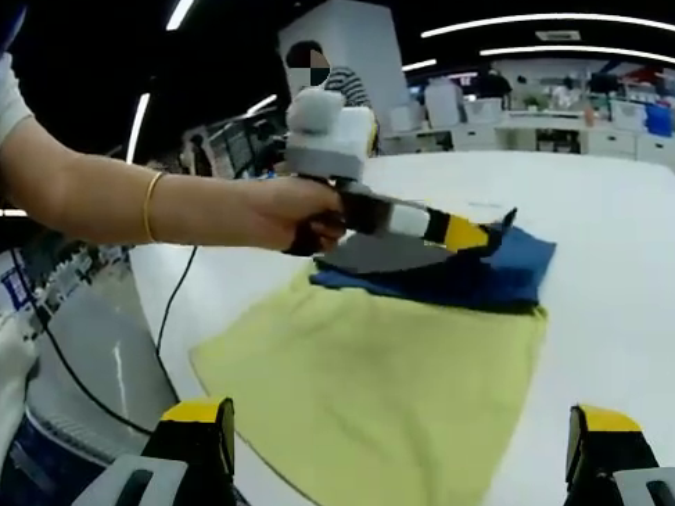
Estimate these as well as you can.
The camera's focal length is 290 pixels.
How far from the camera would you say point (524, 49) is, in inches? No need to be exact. 138 in
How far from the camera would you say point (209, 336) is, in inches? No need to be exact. 15 in
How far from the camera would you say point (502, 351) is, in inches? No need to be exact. 8 in
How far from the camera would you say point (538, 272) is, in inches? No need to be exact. 11 in
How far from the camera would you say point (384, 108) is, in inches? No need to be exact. 122 in
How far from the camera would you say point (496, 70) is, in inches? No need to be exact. 159 in
